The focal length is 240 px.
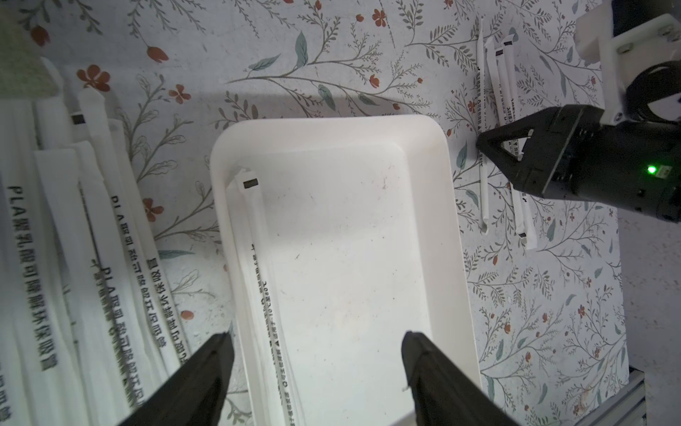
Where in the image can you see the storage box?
[331,127]

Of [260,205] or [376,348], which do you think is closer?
[260,205]

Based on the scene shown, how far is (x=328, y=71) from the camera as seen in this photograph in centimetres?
19.9

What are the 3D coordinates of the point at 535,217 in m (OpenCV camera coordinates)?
(0.276, 0.008, 0.310)

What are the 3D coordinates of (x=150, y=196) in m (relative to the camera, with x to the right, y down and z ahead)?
(-0.111, -0.009, 0.153)

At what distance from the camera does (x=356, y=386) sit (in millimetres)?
192

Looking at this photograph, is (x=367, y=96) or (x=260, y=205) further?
(x=367, y=96)

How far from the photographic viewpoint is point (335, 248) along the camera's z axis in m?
0.190

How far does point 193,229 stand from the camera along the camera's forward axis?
0.161m

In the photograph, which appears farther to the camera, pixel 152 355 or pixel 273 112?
pixel 273 112

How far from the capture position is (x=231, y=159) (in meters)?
0.161

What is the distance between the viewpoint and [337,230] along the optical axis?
7.53 inches

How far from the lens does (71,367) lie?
124 millimetres

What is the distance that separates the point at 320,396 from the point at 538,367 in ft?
1.011

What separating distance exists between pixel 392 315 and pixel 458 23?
0.986 ft

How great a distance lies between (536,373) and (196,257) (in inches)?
16.32

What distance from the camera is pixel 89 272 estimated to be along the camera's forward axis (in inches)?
5.07

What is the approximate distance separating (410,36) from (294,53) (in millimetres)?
128
